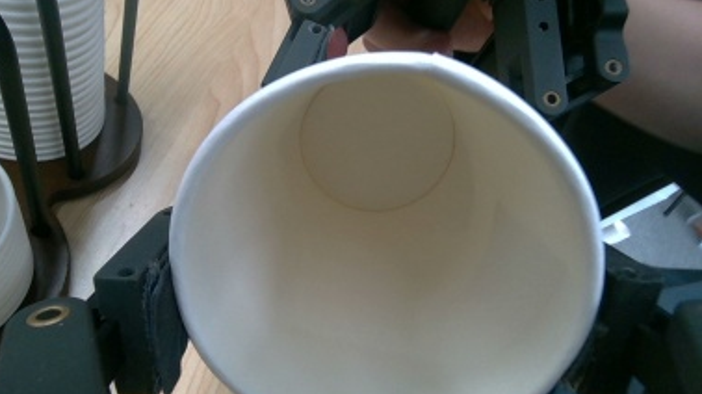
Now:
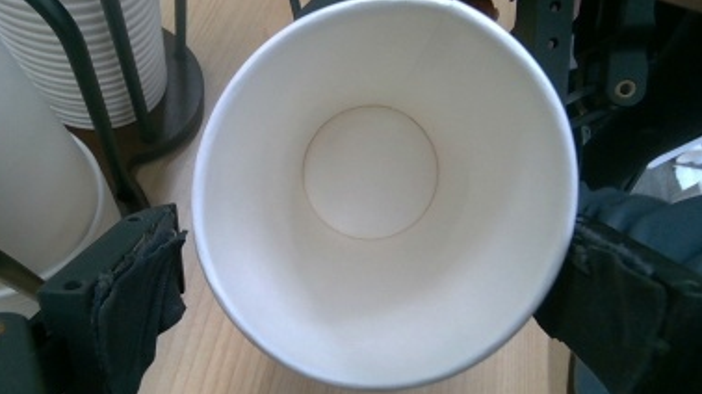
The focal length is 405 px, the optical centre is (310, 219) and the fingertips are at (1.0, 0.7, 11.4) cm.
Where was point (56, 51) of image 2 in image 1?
out of view
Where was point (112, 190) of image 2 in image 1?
[26, 223]
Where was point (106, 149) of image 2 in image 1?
[27, 181]
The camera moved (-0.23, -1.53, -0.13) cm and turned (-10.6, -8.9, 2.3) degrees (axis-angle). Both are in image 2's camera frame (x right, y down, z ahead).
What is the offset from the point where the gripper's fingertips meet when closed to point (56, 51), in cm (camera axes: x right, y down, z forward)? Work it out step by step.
Same point in image 1: out of view, so can't triangulate
Depth ≈ 17.2 cm
Right of the camera = (x - centre x) × depth / focal length = (56 - 310) × 17.2 / 405 = -10.8 cm
Down from the camera = (y - centre y) × depth / focal length = (51 - 219) × 17.2 / 405 = -7.1 cm
From the fingertips = (right, down, depth) - fingertips = (-10.8, -7.1, 17.2) - (1.0, 0.7, 11.4) = (-11.8, -7.8, 5.8) cm
Between the fingers? no
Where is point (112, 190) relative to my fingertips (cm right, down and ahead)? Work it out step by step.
Same point in image 1: (26, 223)
Lens distortion: small
With the camera's turn undone = (26, 223) rotated by (10.6, 8.9, -2.3) degrees = (107, 160)
Disparity in y = 160 - 190 = -30 px
Pixels from centre = 160 - 219 = -59 px
Depth = (focal length × move down - pixels from centre × move ahead) / disparity = (405 × (-1.53) - (-59) × (-0.13)) / (-30) = (-619.65 - 7.67) / (-30) = -627.32 / (-30) = 20.9 cm
Right of the camera = (x - centre x) × depth / focal length = (112 - 310) × 20.9 / 405 = -10.2 cm
Down from the camera = (y - centre y) × depth / focal length = (190 - 219) × 20.9 / 405 = -1.5 cm
From the fingertips = (right, down, depth) - fingertips = (-10.2, -1.5, 20.9) - (1.0, 0.7, 11.4) = (-11.2, -2.2, 9.5) cm
Between the fingers? no
